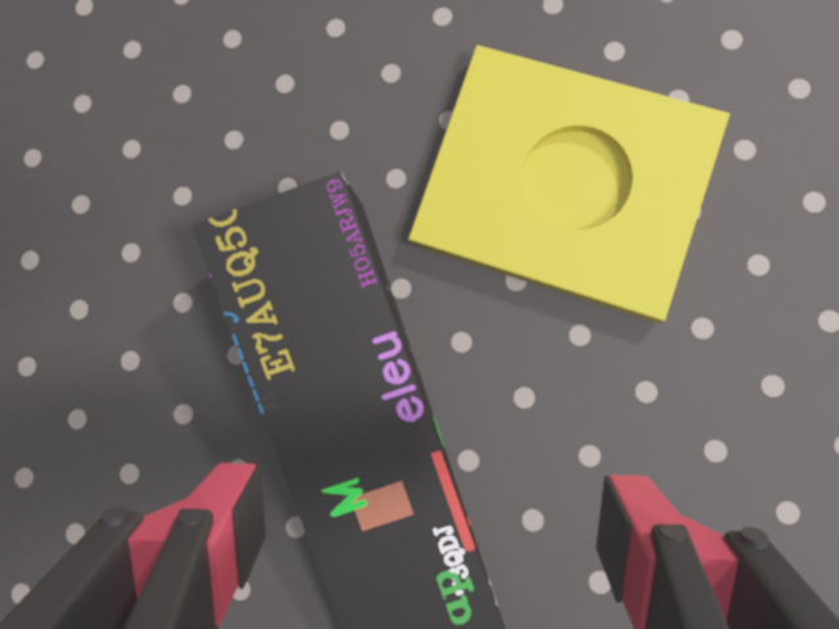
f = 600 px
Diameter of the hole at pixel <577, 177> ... 4.2 centimeters
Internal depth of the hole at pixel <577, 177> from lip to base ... 0.6 centimeters
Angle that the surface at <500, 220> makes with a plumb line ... 90°
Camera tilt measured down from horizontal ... 81°
